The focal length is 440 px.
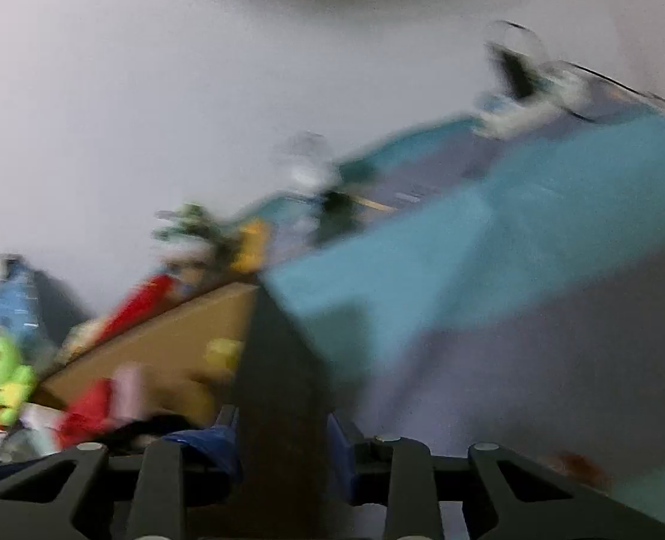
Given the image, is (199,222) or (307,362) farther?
(199,222)

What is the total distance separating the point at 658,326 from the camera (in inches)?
9.17

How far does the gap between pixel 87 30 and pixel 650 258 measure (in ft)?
2.534

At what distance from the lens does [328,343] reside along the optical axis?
0.401m

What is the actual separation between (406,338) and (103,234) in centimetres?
64.4

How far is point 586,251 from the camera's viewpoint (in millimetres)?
321

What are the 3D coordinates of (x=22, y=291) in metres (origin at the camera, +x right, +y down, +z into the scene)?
(-0.600, 0.031, 0.720)

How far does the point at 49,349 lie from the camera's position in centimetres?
73.4

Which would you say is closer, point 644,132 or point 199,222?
point 644,132

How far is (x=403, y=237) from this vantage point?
478mm

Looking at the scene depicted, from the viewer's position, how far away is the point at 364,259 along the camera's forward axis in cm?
48.6

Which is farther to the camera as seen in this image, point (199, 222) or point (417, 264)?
point (199, 222)

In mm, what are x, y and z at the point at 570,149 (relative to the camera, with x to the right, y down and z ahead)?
(269, -138, 441)

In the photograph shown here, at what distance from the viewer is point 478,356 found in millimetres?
299

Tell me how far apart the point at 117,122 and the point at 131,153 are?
5.9 centimetres

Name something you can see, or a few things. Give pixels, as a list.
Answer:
- dark cloth strip [154,426]

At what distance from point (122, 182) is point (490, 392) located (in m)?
0.674

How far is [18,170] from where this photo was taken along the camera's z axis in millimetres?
681
